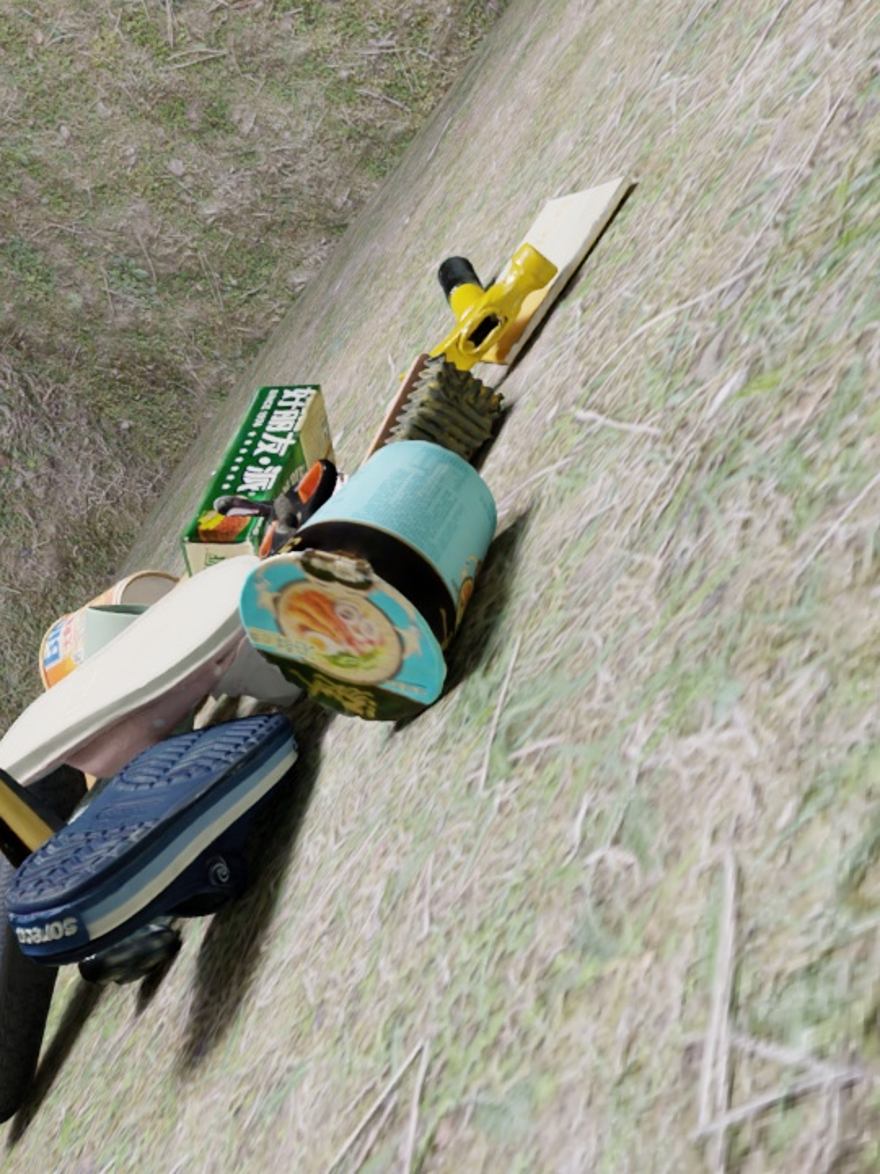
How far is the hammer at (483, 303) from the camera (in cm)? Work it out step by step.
Opposite edges: (437, 273), (557, 272)
Actual size across the line of sight ~ 9.0 cm
Size in the image = sqrt((557 - 437)**2 + (273 - 272)**2) = 120 px
Focal length ~ 1500 px
Distance = focal length * actual size / size in the image = 1500 * 9.0 / 120 = 112.5 cm
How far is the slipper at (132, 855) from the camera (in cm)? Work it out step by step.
Opposite edges: (11, 875), (294, 765)
Actual size across the line of sight ~ 17.0 cm
Size in the image = sqrt((294 - 11)**2 + (875 - 765)**2) = 304 px
Distance = focal length * actual size / size in the image = 1500 * 17.0 / 304 = 83.9 cm
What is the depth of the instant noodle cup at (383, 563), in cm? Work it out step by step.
Opposite edges: (286, 677), (486, 483)
Actual size across the line of sight ~ 14.2 cm
Size in the image = sqrt((486 - 286)**2 + (677 - 483)**2) = 279 px
Distance = focal length * actual size / size in the image = 1500 * 14.2 / 279 = 76.3 cm
